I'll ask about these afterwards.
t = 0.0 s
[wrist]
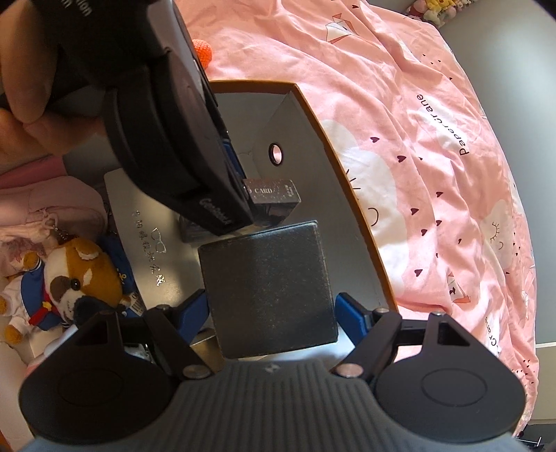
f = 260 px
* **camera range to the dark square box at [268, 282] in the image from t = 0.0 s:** 5 inches
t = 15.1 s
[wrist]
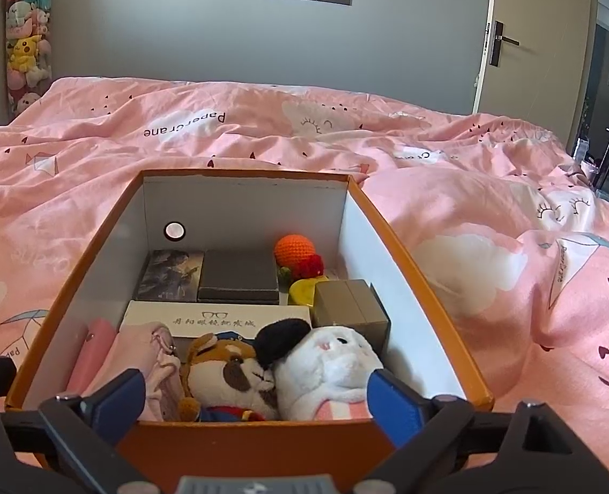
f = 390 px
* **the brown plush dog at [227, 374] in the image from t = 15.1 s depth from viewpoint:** 9 inches
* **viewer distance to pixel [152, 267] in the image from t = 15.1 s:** 15 inches
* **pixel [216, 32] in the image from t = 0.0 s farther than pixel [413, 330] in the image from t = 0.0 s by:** 8 inches
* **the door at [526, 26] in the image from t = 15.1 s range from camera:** 69 inches
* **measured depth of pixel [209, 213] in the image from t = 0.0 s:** 3 inches
